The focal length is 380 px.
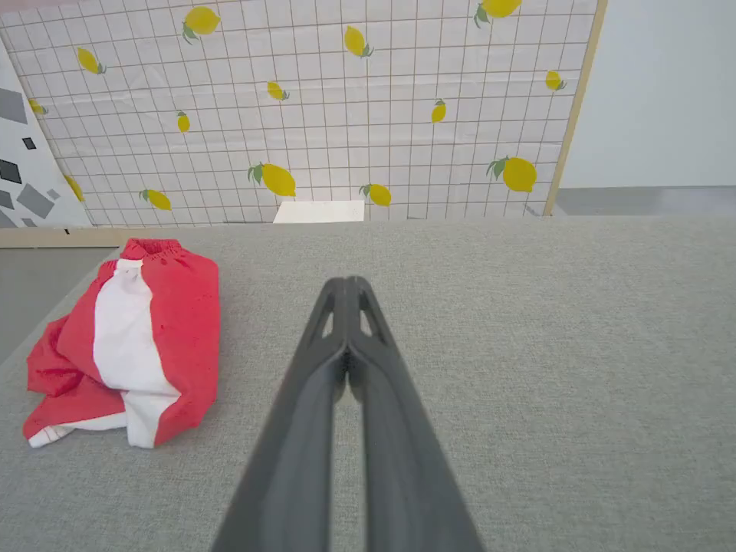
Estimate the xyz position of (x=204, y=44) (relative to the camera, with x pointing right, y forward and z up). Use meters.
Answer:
(-0.342, 0.728, 0.488)

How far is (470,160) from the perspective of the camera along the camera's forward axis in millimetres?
898

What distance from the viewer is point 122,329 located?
0.748 feet

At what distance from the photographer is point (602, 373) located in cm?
26.5

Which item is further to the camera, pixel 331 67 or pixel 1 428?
pixel 331 67

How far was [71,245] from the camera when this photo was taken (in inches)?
41.50

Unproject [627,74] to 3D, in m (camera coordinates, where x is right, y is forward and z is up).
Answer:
(0.648, 0.951, 0.504)

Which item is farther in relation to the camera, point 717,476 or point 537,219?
point 537,219

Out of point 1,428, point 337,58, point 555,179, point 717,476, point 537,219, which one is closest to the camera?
point 717,476

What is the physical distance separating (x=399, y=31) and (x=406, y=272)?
61.0 centimetres

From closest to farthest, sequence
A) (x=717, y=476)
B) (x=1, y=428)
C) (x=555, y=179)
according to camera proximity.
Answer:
(x=717, y=476)
(x=1, y=428)
(x=555, y=179)

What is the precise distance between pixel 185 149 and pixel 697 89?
130.2 centimetres

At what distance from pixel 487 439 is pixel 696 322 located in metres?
0.205

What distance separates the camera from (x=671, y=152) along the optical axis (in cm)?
107.8

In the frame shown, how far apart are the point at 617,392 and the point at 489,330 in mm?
87

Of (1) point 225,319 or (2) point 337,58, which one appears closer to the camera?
(1) point 225,319

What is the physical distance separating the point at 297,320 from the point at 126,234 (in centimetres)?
96.2

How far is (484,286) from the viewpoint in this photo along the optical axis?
1.115 ft

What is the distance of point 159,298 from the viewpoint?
249 mm

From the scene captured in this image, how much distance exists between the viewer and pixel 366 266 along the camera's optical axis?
0.366 metres

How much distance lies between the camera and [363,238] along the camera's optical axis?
1.362 feet

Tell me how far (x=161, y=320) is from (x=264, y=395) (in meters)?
0.086

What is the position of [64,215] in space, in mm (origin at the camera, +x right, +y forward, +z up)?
(-878, 982, 176)
